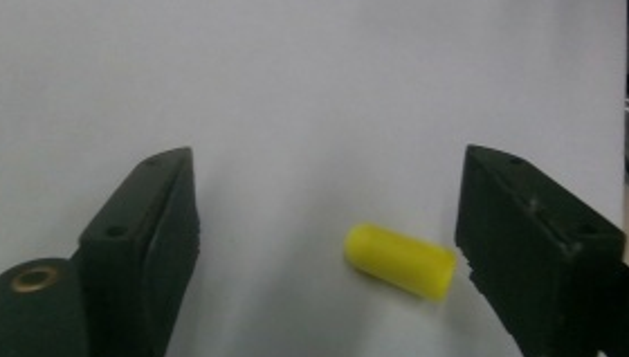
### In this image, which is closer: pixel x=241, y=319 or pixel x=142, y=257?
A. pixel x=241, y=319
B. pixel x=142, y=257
B

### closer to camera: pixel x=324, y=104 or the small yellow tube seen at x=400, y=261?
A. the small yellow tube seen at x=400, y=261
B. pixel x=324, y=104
A

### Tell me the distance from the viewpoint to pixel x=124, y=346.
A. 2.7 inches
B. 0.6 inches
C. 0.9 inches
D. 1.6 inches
A

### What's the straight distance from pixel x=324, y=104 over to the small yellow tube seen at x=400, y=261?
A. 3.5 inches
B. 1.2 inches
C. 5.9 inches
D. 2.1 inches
D

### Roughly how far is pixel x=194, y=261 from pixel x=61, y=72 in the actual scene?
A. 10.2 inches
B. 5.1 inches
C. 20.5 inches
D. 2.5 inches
D

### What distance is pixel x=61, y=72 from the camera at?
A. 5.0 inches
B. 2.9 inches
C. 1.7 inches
A

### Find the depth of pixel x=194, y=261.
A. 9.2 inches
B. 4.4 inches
B

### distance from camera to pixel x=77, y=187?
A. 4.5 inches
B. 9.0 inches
A

